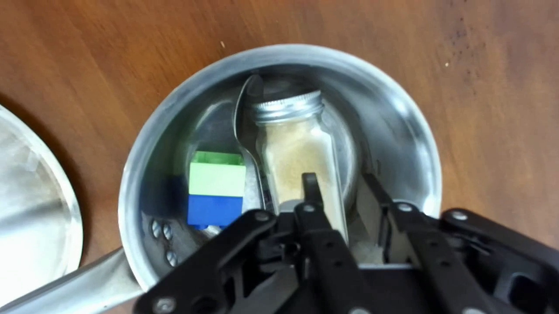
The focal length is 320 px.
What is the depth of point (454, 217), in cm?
11.9
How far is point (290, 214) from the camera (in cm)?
13.2
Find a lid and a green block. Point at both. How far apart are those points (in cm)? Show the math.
Lid: pixel (299, 106), depth ≈ 16.7 cm
Green block: pixel (218, 169), depth ≈ 18.0 cm
Difference across the image ≈ 5.6 cm
Depth difference = 18.0 - 16.7 = 1.3 cm
Total distance = √(difference across the image² + depth difference²) = √(5.6² + 1.3²) = 5.7 cm
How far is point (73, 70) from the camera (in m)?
0.192
